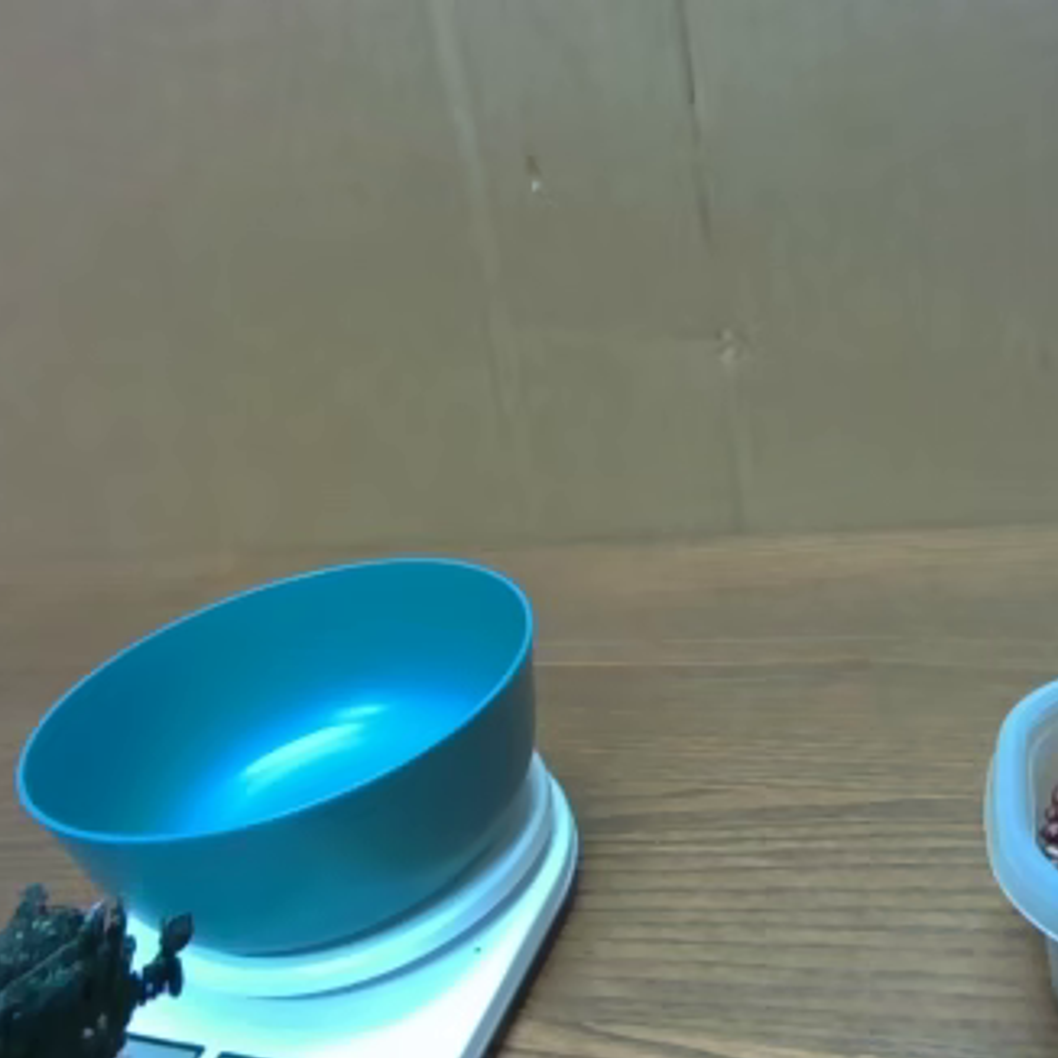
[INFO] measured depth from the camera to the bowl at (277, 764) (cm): 41.1
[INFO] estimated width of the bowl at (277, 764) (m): 0.139
